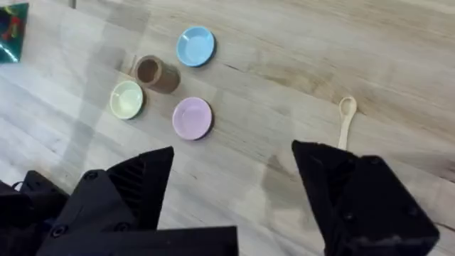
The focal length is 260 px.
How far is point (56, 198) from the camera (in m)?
0.52
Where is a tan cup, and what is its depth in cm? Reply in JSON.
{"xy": [157, 75], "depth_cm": 45.4}
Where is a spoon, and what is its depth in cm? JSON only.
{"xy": [348, 103], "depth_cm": 40.1}
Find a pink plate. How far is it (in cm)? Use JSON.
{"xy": [192, 117], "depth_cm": 48.0}
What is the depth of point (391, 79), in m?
0.39
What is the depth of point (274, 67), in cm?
44.8
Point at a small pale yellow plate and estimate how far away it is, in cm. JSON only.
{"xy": [126, 94], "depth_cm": 53.7}
